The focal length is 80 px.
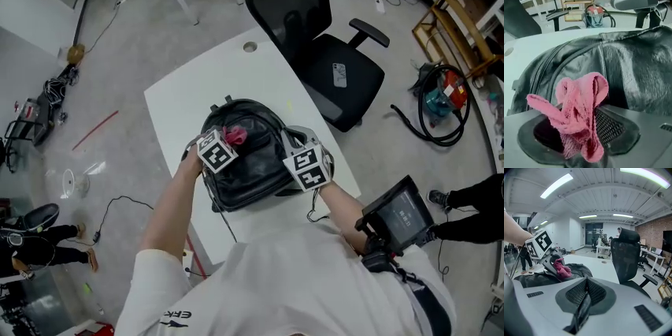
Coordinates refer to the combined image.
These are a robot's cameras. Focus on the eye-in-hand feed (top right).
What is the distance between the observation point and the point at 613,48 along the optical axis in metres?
0.133

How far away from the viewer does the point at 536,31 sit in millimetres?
509

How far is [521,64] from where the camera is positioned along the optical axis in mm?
234

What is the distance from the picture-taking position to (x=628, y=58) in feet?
0.397

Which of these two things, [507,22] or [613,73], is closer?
[613,73]

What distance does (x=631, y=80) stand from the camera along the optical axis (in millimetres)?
108

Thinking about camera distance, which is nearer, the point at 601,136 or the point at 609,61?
the point at 601,136

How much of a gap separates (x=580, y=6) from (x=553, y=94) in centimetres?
229.4

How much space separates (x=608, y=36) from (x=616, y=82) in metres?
0.116

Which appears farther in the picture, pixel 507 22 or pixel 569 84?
pixel 507 22

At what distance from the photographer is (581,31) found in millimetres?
287

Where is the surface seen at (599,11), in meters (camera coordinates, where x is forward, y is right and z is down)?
(1.064, 0.243, -1.214)

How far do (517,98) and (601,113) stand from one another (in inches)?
6.10

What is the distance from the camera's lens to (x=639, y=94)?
99 mm

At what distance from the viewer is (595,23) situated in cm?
127.2

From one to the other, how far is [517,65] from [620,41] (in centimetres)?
33.6

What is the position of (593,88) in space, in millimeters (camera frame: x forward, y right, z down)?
(94, 6, 5)
